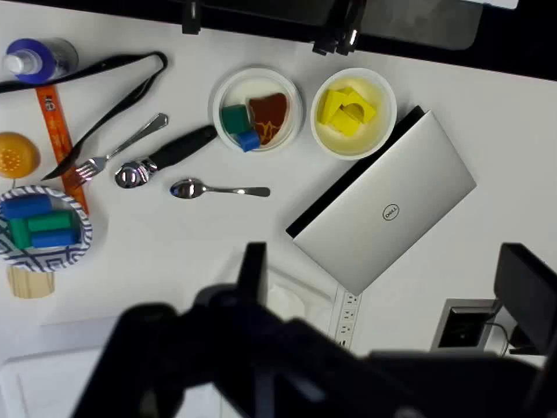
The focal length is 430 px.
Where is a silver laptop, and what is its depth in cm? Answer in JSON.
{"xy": [385, 204], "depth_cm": 81.2}
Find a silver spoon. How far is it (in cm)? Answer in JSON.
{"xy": [220, 190], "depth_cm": 77.2}
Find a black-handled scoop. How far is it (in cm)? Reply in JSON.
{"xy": [175, 151], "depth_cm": 69.7}
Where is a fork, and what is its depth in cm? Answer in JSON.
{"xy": [130, 141], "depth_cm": 68.9}
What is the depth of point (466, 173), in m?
0.84
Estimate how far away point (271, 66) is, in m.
0.71
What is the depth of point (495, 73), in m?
0.82
